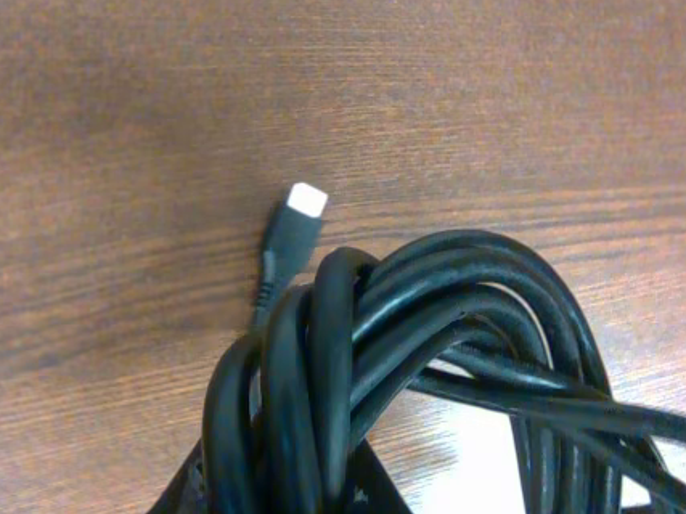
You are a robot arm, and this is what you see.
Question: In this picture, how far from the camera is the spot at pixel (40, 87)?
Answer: From the lens, the spot at pixel (40, 87) is about 186 mm away.

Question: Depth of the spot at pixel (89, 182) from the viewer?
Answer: The spot at pixel (89, 182) sits 191 mm from the camera.

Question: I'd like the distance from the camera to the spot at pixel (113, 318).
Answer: In camera coordinates, the spot at pixel (113, 318) has a depth of 190 mm.

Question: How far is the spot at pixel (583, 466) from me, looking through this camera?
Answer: In this image, the depth of the spot at pixel (583, 466) is roughly 121 mm.

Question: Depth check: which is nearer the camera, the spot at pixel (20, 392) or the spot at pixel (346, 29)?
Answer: Out of the spot at pixel (20, 392) and the spot at pixel (346, 29), closest to the camera is the spot at pixel (20, 392).

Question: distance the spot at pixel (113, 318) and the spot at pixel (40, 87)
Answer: The distance separating the spot at pixel (113, 318) and the spot at pixel (40, 87) is roughly 92 mm.

